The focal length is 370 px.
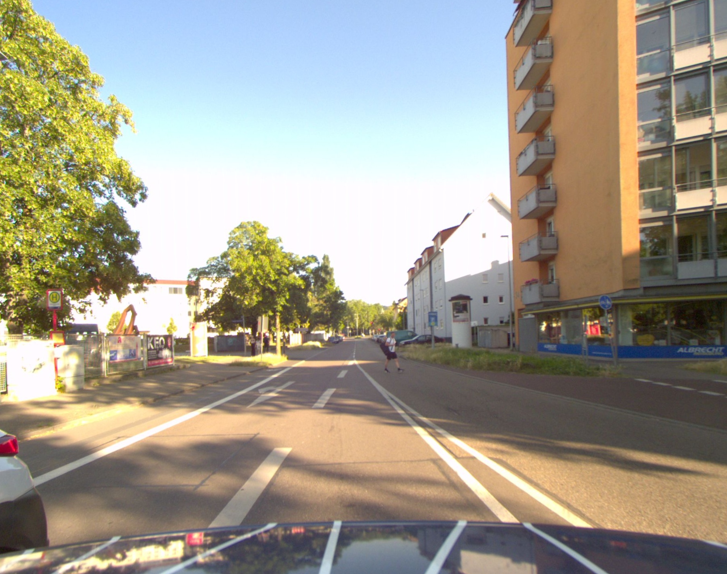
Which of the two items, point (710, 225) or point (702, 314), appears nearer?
point (710, 225)

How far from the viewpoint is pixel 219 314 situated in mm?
42012

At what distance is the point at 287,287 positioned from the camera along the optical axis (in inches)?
956

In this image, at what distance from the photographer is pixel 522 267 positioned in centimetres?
2727

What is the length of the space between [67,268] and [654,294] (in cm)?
2192

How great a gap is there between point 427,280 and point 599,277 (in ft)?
138

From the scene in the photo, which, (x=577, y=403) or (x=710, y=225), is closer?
(x=577, y=403)

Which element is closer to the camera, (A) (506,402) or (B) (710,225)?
(A) (506,402)

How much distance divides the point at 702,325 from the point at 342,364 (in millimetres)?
19411

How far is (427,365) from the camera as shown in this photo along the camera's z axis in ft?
62.3

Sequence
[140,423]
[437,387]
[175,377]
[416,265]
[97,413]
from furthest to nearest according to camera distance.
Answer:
[416,265], [175,377], [437,387], [97,413], [140,423]

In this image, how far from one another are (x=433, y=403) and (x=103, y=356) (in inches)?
466

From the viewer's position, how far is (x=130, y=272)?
46.8 feet

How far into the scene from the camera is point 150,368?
50.7ft

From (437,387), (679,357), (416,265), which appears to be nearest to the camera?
(437,387)

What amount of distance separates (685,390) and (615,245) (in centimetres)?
902

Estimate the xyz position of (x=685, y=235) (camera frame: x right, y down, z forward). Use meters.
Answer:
(13.49, -2.03, 17.06)

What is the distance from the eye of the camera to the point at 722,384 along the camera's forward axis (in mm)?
10993

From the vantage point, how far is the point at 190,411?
8.46 metres

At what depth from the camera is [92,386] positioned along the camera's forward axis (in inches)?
459

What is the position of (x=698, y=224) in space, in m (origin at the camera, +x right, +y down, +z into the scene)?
(13.83, -2.47, 16.93)

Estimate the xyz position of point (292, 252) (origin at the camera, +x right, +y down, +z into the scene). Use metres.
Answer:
(-4.91, -2.24, 25.05)

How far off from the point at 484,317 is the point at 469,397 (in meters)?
40.4
